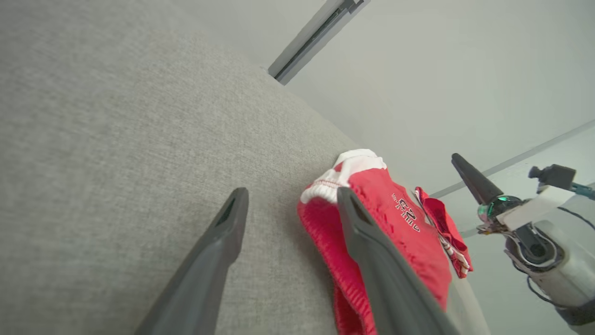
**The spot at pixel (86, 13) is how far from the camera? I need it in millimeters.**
124

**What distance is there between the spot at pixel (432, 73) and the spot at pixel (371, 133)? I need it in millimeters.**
249

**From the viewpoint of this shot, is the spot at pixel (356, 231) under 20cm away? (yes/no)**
Yes.

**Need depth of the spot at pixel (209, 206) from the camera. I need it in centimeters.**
11.8

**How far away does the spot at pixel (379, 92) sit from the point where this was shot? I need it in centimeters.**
66.8

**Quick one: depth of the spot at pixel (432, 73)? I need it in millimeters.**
630

